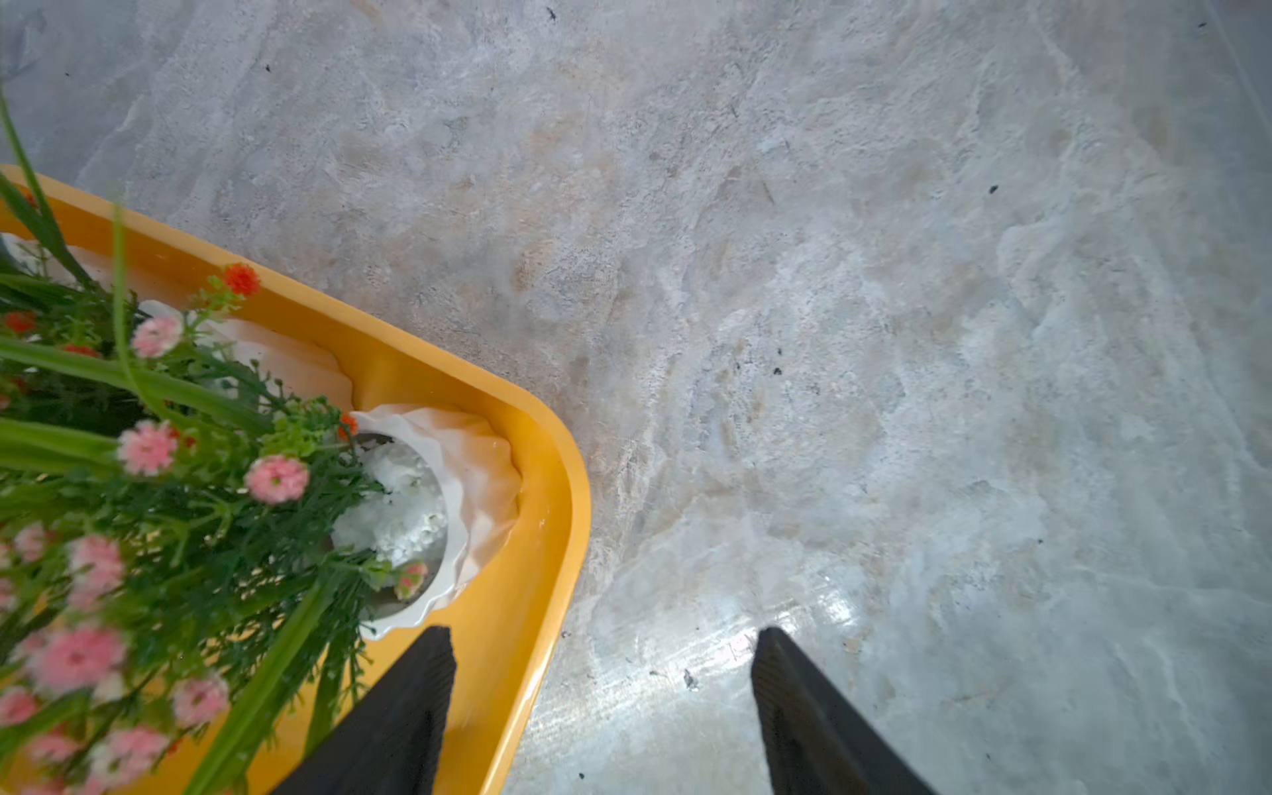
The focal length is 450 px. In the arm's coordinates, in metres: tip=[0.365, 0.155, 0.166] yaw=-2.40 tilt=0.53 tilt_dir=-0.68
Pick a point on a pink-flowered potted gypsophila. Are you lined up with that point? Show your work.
Pink-flowered potted gypsophila: at (143, 459)
Where the gripper would land: (636, 512)
Gap right in the image: about -0.109 m
Gap up in the image: about 0.038 m
Image right, in the arm's axes = (cos(yaw), sin(yaw)) = (cos(-2.40), sin(-2.40)) = (-0.737, -0.675)
Image up, in the arm's axes = (-sin(yaw), cos(yaw)) = (0.675, -0.737)
Move = gap right * image right + gap up * image up = -0.109 * (-0.737, -0.675) + 0.038 * (0.675, -0.737) = (0.106, 0.046) m
Goal = tip + move = (0.365, 0.155) + (0.106, 0.046) = (0.471, 0.201) m
Distance to move = sqrt(0.106^2 + 0.046^2) = 0.116 m
Lined up (within 0.02 m)? 0.116 >= 0.02, so no
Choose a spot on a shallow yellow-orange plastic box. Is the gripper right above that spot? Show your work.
Shallow yellow-orange plastic box: at (505, 617)
Where the gripper would land: (636, 512)
Gap right in the image: about -0.073 m
Gap up in the image: about -0.054 m
Image right, in the arm's axes = (cos(yaw), sin(yaw)) = (cos(-2.40), sin(-2.40)) = (-0.737, -0.675)
Image up, in the arm's axes = (-sin(yaw), cos(yaw)) = (0.675, -0.737)
Move = gap right * image right + gap up * image up = -0.073 * (-0.737, -0.675) + (-0.054) * (0.675, -0.737) = (0.017, 0.089) m
Goal = tip + move = (0.365, 0.155) + (0.017, 0.089) = (0.382, 0.244) m
Distance to move = sqrt(0.017^2 + 0.089^2) = 0.091 m
Lined up (within 0.02 m)? 0.091 >= 0.02, so no
